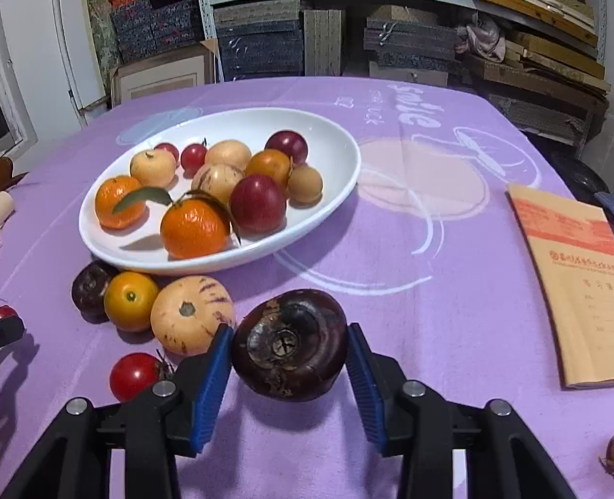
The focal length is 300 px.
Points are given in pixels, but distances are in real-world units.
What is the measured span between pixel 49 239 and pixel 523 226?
479mm

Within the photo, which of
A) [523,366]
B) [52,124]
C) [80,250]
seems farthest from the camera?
[52,124]

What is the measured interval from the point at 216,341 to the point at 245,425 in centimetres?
6.2

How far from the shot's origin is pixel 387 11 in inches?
37.06

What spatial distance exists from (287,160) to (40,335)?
0.813 ft

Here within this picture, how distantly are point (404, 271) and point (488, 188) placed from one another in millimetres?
163

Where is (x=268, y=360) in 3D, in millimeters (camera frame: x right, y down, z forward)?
(-13, 38, 99)

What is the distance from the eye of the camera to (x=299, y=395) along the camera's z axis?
9.8 centimetres

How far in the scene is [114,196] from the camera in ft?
0.67

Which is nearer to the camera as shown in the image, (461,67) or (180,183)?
(180,183)

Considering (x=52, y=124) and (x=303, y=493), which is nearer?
(x=303, y=493)

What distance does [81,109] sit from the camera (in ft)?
3.61

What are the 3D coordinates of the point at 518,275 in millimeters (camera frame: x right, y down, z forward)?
(162, 19, 188)

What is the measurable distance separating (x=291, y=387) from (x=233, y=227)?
12.1cm

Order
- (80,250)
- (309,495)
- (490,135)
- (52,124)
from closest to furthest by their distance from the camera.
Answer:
(309,495) → (80,250) → (490,135) → (52,124)

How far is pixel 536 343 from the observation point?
0.15 metres

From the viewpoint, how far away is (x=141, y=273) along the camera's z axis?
16.3cm

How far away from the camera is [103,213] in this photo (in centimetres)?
20.5

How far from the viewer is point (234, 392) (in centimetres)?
14.3

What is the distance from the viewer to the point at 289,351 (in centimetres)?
10.1

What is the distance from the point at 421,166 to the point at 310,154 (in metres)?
0.12

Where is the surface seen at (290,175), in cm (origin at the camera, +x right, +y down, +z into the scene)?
(-1.2, -5.6, 22.4)

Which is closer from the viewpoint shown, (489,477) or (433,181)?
(489,477)
